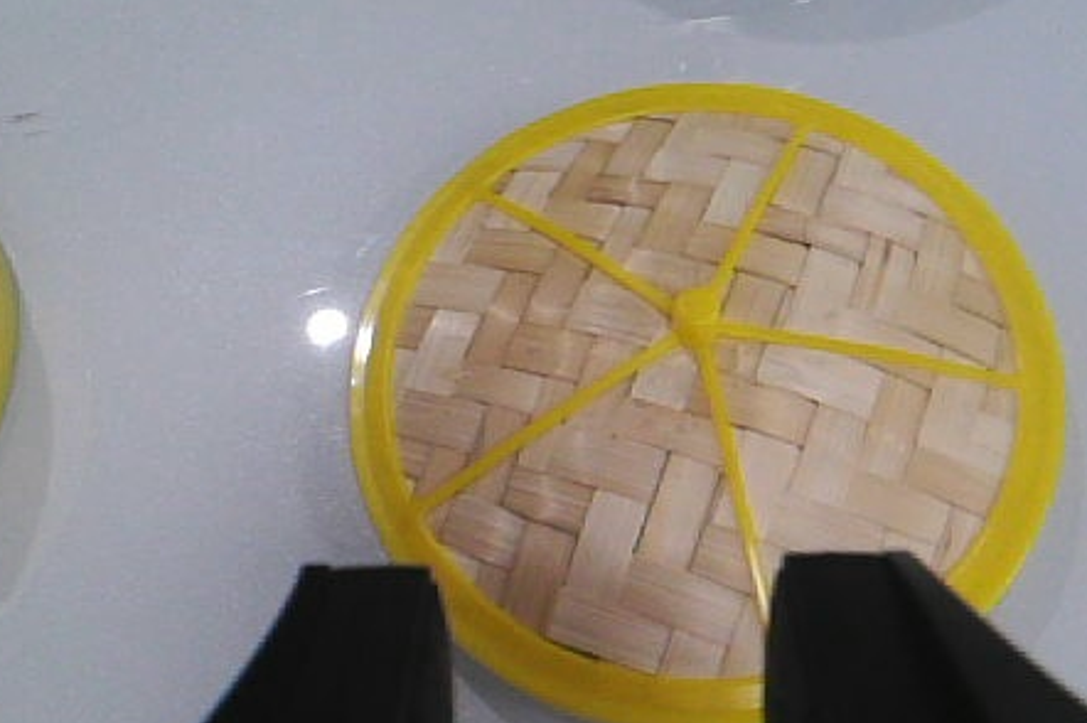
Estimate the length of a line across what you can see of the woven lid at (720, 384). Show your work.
Actual span ≈ 21.5 cm
Edges: (409, 557), (1001, 230)
Span in pixels = √((1001 − 409)² + (557 − 230)²) = 676 px
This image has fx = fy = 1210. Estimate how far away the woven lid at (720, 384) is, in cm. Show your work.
Depth = focal length × actual span / span in pixels = 1210 × 21.5 / 676 = 38.5 cm
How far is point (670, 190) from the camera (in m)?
0.398
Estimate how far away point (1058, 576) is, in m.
0.360
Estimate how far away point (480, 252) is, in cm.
39.7
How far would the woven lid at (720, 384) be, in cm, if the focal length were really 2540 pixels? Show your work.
Depth = focal length × actual span / span in pixels = 2540 × 21.5 / 676 = 80.8 cm
